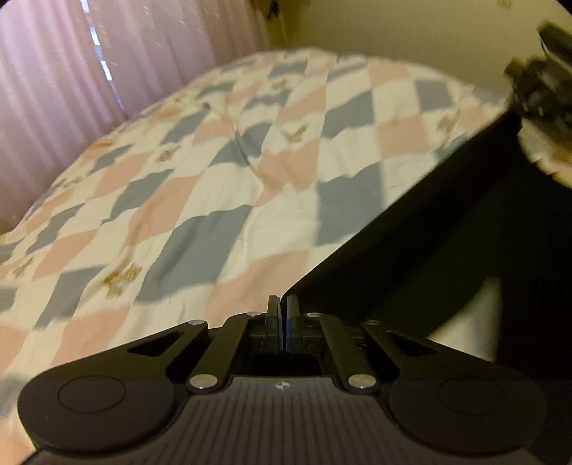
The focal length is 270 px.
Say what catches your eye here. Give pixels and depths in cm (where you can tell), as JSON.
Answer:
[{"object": "checked quilt", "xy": [215, 200], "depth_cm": 42.8}, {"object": "black garment", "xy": [447, 229]}]

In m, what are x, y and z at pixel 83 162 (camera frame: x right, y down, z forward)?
(-0.679, -0.270, 0.690)

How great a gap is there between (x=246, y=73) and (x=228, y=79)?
7.3 cm

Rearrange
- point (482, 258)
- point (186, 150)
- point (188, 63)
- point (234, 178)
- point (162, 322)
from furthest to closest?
point (188, 63) > point (186, 150) > point (234, 178) > point (162, 322) > point (482, 258)

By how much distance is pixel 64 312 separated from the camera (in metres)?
0.339

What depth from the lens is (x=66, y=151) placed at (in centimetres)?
105.3

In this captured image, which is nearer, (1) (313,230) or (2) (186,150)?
(1) (313,230)

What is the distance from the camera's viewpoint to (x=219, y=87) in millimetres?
841

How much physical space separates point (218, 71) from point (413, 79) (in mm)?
819

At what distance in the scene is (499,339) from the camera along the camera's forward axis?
20.6 cm

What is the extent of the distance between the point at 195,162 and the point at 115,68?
120.4 cm

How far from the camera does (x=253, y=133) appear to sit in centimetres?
55.3

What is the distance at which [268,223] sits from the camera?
37.5cm

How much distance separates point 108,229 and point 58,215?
27.5cm

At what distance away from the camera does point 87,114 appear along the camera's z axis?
1048 millimetres

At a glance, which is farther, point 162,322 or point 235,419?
point 162,322

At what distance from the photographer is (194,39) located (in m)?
1.254

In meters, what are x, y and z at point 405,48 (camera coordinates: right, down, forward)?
(0.813, -1.284, 1.297)
